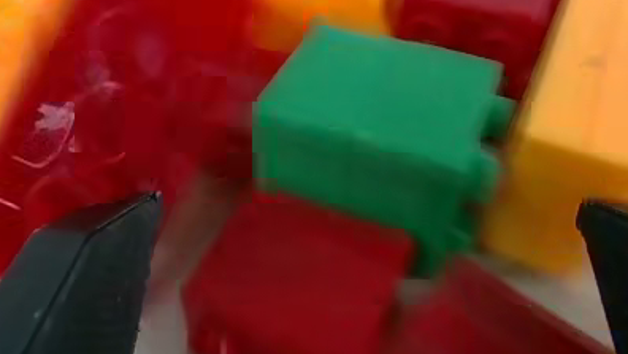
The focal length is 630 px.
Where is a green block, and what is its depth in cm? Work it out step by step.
Location: (371, 126)
Edge pixels: (267, 89), (496, 183)
Apparent size = √((496 - 267)² + (183 - 89)²) = 248 px
Actual size ≈ 4.8 cm
Distance from the camera = focal length · actual size / apparent size = 630 · 4.8 / 248 = 12.2 cm
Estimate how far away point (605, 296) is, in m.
0.093
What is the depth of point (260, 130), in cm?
12.3
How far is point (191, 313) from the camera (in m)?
0.112
